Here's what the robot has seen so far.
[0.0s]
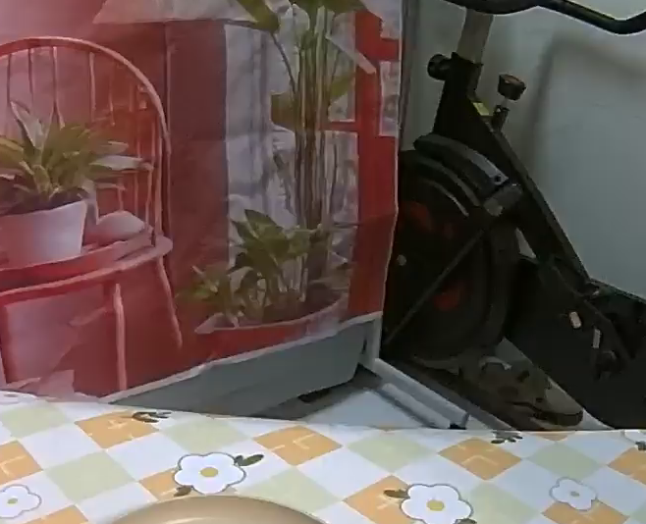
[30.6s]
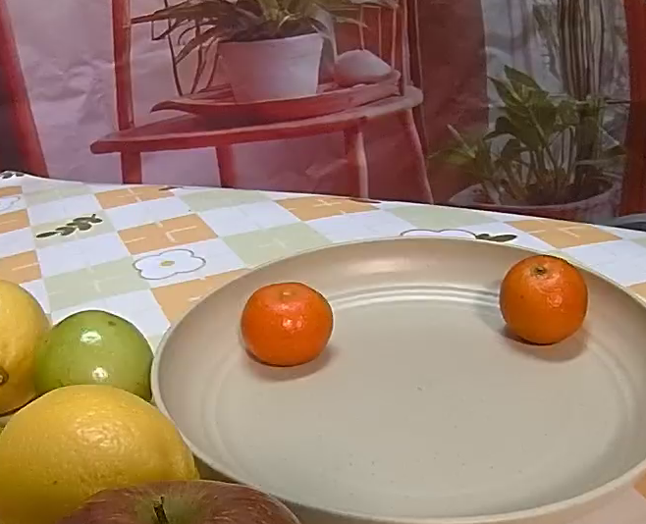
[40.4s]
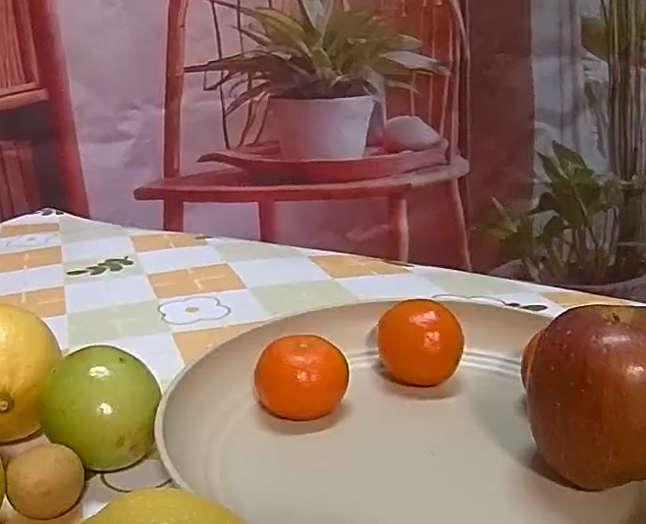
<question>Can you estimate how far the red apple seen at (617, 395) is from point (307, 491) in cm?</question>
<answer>about 11 cm</answer>
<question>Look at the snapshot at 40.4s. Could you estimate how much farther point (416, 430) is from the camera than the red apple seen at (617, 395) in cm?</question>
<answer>about 6 cm</answer>
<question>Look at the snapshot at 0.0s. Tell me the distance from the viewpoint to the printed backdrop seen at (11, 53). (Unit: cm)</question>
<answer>about 91 cm</answer>
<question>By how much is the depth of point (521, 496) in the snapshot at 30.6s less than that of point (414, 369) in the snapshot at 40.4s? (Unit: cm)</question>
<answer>8 cm</answer>
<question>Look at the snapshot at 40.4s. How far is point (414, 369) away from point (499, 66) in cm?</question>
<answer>about 81 cm</answer>
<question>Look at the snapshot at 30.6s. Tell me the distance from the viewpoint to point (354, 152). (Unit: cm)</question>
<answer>about 103 cm</answer>
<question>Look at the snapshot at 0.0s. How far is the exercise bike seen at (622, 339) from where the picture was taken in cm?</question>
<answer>about 122 cm</answer>
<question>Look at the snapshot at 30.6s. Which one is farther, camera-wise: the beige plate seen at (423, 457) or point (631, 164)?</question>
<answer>point (631, 164)</answer>
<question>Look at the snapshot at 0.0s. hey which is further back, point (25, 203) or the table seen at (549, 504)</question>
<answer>point (25, 203)</answer>
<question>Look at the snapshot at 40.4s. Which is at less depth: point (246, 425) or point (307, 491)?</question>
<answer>point (307, 491)</answer>
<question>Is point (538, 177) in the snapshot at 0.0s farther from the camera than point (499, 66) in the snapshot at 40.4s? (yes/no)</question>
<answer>yes</answer>
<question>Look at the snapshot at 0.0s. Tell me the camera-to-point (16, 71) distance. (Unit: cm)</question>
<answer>about 93 cm</answer>
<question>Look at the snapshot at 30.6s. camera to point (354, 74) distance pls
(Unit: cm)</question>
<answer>about 99 cm</answer>
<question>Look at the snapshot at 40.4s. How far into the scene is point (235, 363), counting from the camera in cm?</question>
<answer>about 30 cm</answer>
